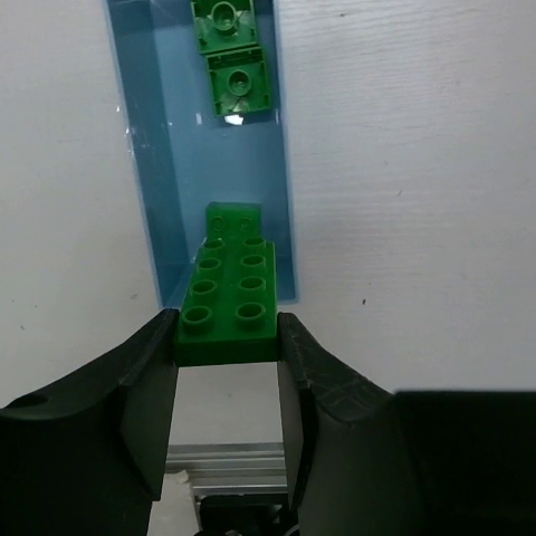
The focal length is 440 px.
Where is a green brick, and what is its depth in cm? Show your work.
Pixel: (223, 22)
Endpoints: (196, 28), (255, 17)
Apparent size = √((255 - 196)² + (28 - 17)²) = 60 px
Physical size ≈ 3.2 cm
Depth = focal length · physical size / apparent size = 440 · 3.2 / 60 = 23.5 cm
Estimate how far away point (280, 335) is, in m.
0.125
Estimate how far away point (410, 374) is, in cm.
31.9
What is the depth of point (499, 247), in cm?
28.0
